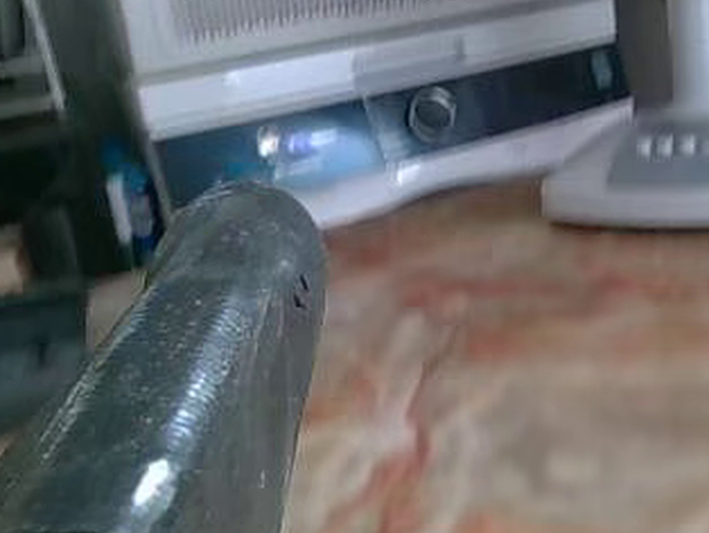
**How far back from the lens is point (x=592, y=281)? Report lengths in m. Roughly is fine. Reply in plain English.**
Point (x=592, y=281) appears at a camera distance of 0.57 metres.

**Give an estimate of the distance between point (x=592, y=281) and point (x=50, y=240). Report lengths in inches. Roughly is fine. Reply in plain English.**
Straight-line distance, point (x=592, y=281) to point (x=50, y=240): 23 inches.

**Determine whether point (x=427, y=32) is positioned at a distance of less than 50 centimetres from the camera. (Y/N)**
N

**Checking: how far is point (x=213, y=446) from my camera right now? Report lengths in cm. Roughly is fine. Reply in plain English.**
Along the camera's viewing axis, point (x=213, y=446) is 7 centimetres out.

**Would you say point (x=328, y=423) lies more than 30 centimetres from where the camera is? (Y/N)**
Y

